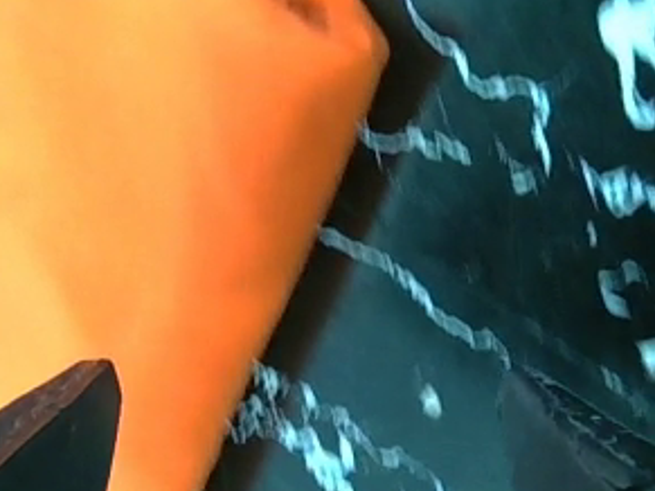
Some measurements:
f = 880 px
Operator: Give me the depth of pixel (221, 129). Reply in plain English.
Robot: Roughly 0.162 m from the viewpoint.
Operator: Please verify whether the lens is less than 0.3 m from pixel (291, 127).
Robot: Yep.
Operator: What's the distance to pixel (23, 46) from the camera position? Reply in plain English.
Robot: It's roughly 0.184 m from the lens.
Operator: What's the distance from my viewpoint to pixel (196, 233)? Reply in plain English.
Robot: Roughly 0.170 m from the viewpoint.
Operator: What's the distance to pixel (93, 194) from the camera position? Reply in plain English.
Robot: Somewhere near 0.182 m.
Operator: i need the depth for pixel (527, 28)
Reply in plain English.
Robot: It's roughly 0.151 m from the lens.
